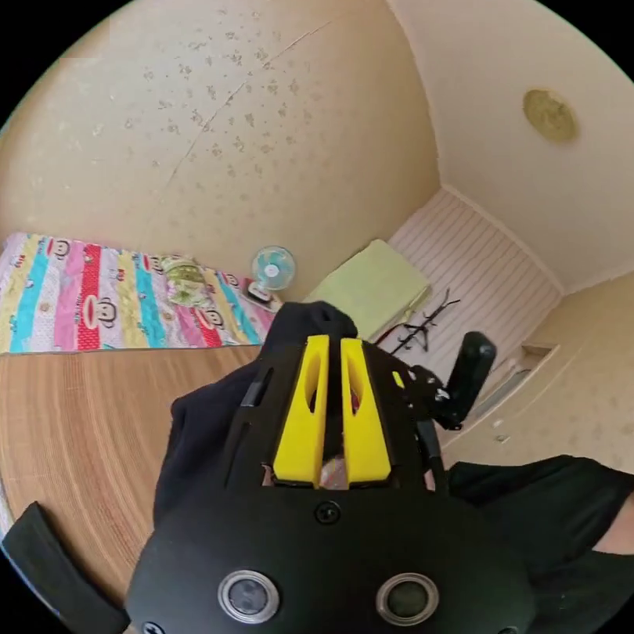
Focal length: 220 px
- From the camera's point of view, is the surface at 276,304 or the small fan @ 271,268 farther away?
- the surface at 276,304
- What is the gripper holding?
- It doesn't appear to be holding anything, though dark fabric lies just behind its jaws.
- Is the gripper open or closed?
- Nearly closed
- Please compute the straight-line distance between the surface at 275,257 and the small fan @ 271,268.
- 0.3 ft
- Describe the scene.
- A black gripper with yellow jaws is seen up close in a room with beige patterned walls and a round ceiling light. Behind it are a wood-grain surface, a colorful striped sheet with cartoon monkey faces, and a small fan. To the right are a pale green box-like piece and a dark branching object near a striped wall or panel.
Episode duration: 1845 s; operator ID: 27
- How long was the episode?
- The episode lasted 1845 s.
